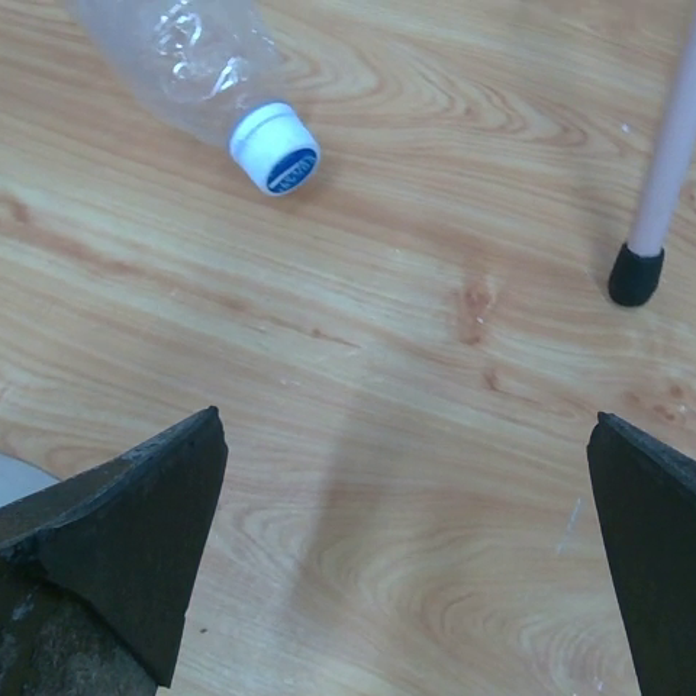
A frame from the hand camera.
* **end effector to the cap at pixel (276, 151) axial:** 13 cm
* **gripper tip distance to the bottle at pixel (190, 51):** 18 cm
* **the cap at pixel (276, 151) left/right from fingers:** left 5 cm
